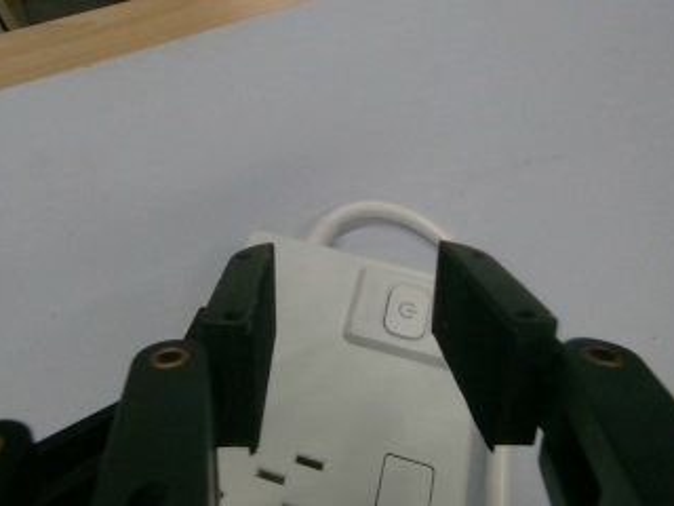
<question>Okay, the power button @ (405, 313) versus pixel (140, 216): which one's closer to the camera?
Options: pixel (140, 216) | the power button @ (405, 313)</question>
<answer>the power button @ (405, 313)</answer>
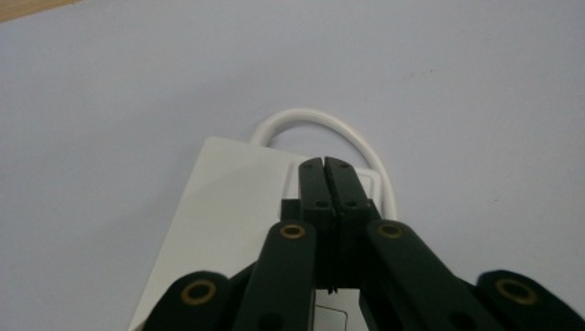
<question>Okay, pixel (370, 75) versus the white power strip @ (228, 207): which one's closer to the camera?
Options: the white power strip @ (228, 207) | pixel (370, 75)</question>
<answer>the white power strip @ (228, 207)</answer>
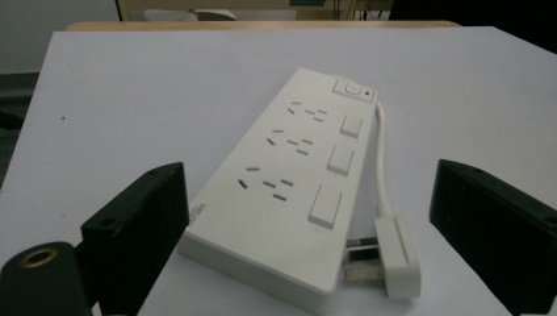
<question>Okay, the plug @ (394, 257) versus the strip @ (289, 171): which one's closer to the camera?
Options: the plug | the strip</question>
<answer>the plug</answer>
